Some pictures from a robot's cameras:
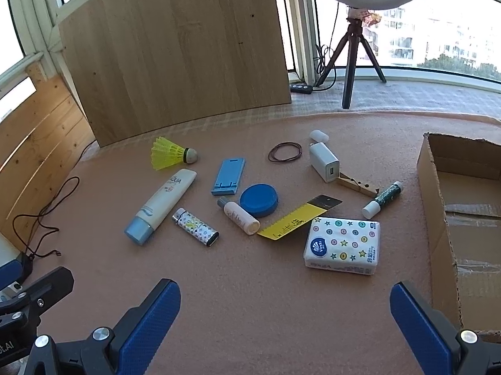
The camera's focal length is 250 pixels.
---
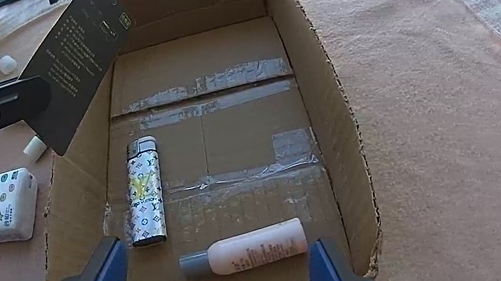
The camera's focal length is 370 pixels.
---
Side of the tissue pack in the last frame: left.
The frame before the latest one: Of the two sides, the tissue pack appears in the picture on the right.
